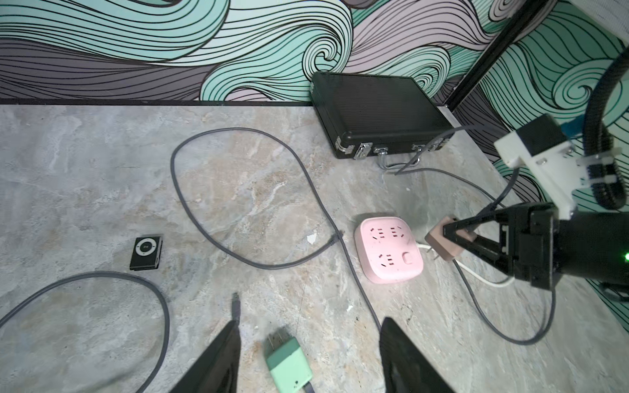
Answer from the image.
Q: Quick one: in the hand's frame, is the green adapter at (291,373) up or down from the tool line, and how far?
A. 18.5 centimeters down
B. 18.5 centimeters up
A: A.
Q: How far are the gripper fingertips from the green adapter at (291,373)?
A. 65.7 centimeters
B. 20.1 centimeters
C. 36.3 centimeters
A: B.
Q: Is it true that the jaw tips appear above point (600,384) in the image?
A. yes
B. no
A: A.
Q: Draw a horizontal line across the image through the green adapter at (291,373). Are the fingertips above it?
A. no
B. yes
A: B.
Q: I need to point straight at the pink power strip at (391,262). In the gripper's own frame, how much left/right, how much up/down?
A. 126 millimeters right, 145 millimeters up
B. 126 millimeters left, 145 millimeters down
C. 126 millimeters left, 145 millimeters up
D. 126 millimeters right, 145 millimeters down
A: D.
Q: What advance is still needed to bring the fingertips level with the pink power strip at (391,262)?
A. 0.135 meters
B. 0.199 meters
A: B.
